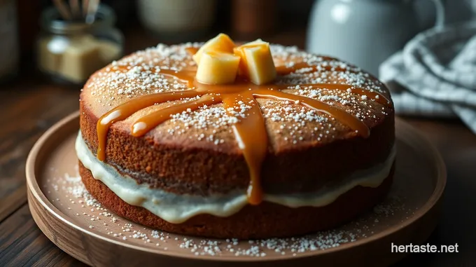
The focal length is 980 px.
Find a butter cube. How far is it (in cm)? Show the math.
Pixel: (256, 62)
Edge pixels: (246, 43), (267, 83)
Apparent span = sqrt((267 - 246)**2 + (83 - 43)**2) = 45 px
True span ~ 3.0 cm
Distance from the camera = focal length * true span / apparent span = 980 * 3.0 / 45 = 65.3 cm
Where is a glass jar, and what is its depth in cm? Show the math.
Pixel: (77, 45)
Edge pixels: (37, 56), (121, 33)
Apparent span = sqrt((121 - 37)**2 + (56 - 33)**2) = 87 px
True span ~ 8.1 cm
Distance from the camera = focal length * true span / apparent span = 980 * 8.1 / 87 = 91.2 cm
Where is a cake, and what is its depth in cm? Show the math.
Pixel: (235, 141)
Edge pixels: (78, 135), (395, 149)
Apparent span = sqrt((395 - 78)**2 + (149 - 135)**2) = 317 px
True span ~ 19.7 cm
Distance from the camera = focal length * true span / apparent span = 980 * 19.7 / 317 = 60.9 cm
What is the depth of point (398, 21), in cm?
88.8
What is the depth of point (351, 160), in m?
0.61
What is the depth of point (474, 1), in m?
1.00
